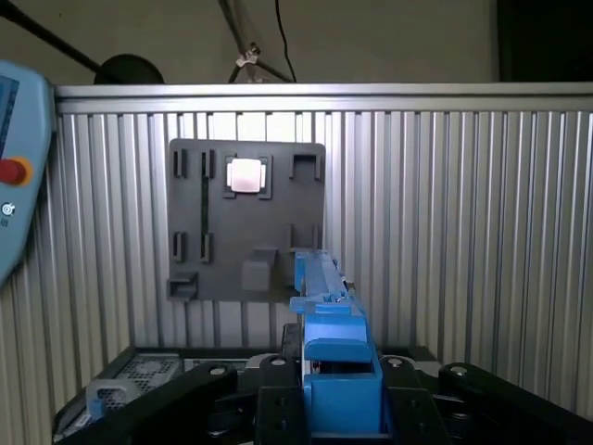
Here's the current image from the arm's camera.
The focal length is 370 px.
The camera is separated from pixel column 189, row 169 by 48.2 cm.
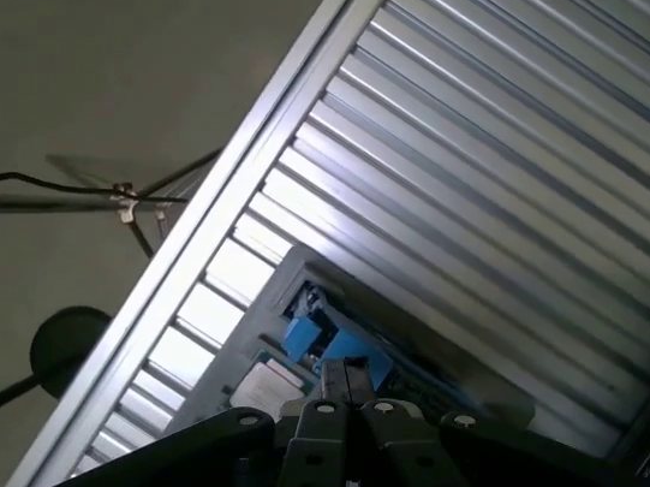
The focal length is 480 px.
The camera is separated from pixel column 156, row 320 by 34.7 cm.
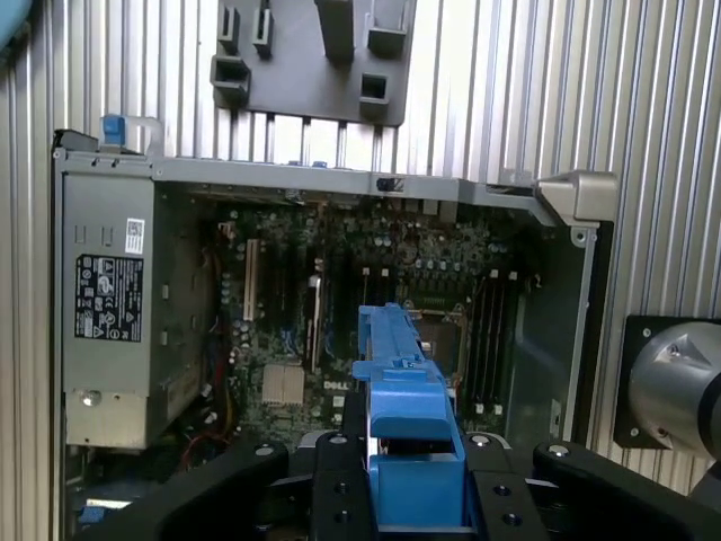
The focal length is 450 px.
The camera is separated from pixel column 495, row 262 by 48.4 cm.
